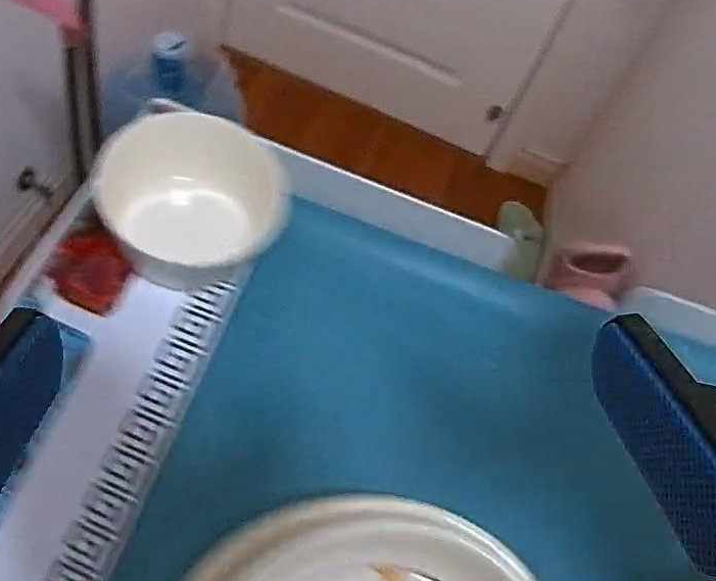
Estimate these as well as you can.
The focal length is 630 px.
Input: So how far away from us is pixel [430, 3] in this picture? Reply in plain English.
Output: Pixel [430, 3] is at a depth of 48.7 inches.
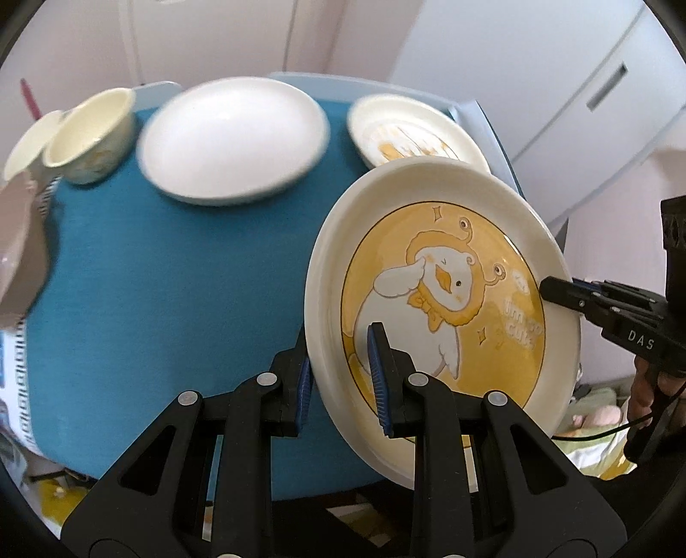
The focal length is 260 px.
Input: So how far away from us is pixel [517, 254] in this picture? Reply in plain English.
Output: Pixel [517, 254] is at a depth of 6.8 inches.
